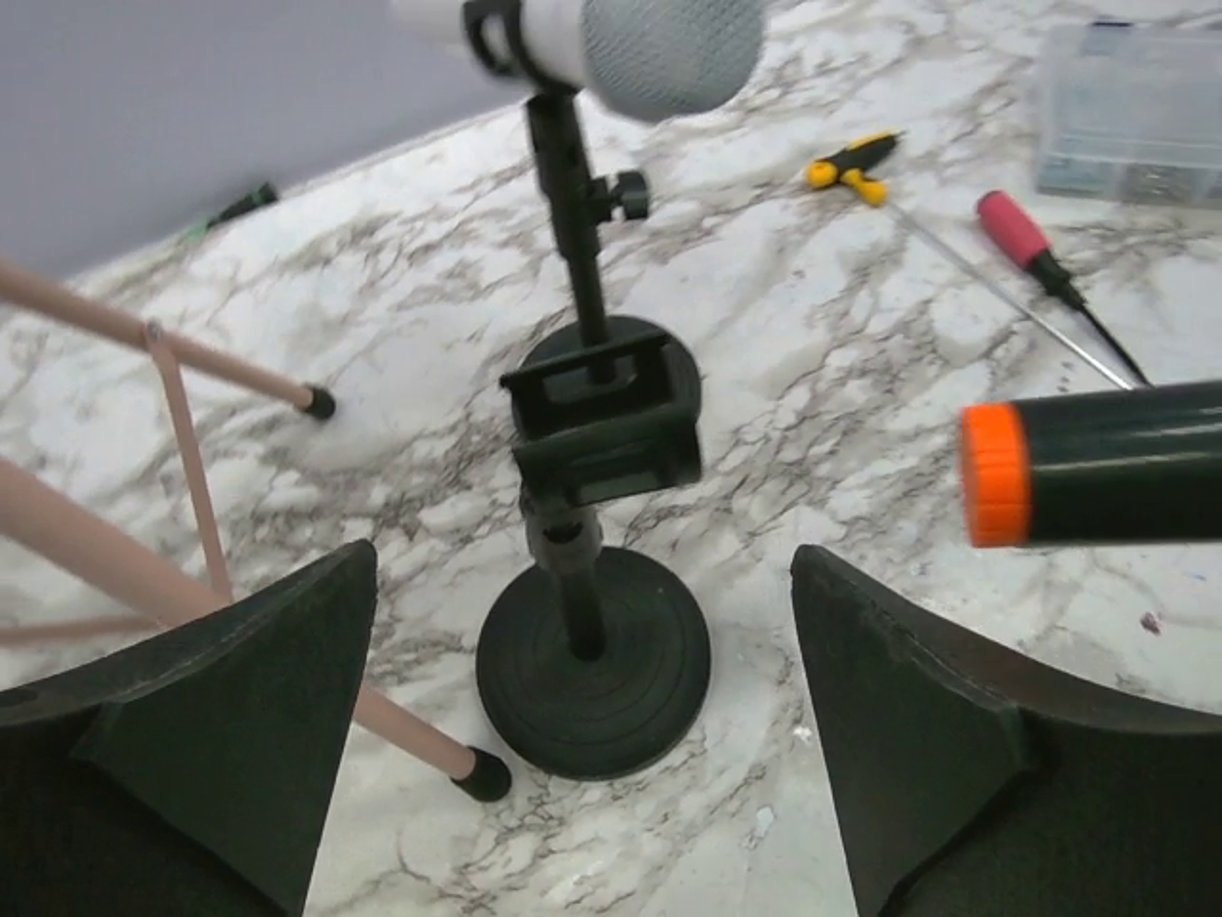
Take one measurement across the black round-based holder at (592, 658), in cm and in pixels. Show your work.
Physical size ≈ 26.8 cm
Edges: (583, 142), (596, 778)
Apparent size = √((596 - 583)² + (778 - 142)²) = 636 px
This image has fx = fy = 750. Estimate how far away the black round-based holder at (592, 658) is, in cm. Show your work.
Depth = focal length × physical size / apparent size = 750 × 26.8 / 636 = 31.6 cm
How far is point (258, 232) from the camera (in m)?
0.569
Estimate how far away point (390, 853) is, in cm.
32.7
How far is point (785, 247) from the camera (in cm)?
50.1
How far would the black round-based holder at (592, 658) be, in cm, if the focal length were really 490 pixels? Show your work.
Depth = focal length × physical size / apparent size = 490 × 26.8 / 636 = 20.6 cm
